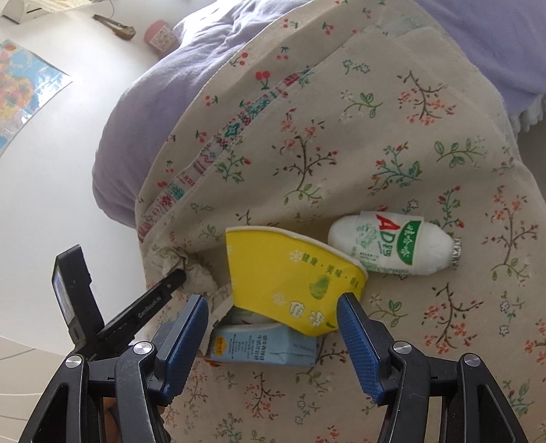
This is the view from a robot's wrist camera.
is the camera less than 40 cm away from the white bottle at x=389, y=242 Answer: yes
What distance is the flattened yellow paper cup at x=290, y=273 from the camera at? [centimetres] Answer: roughly 17.6 cm
How far away from the viewer does the pale-blue carton at x=263, y=348 sit? [centimetres] Answer: roughly 17.5 cm
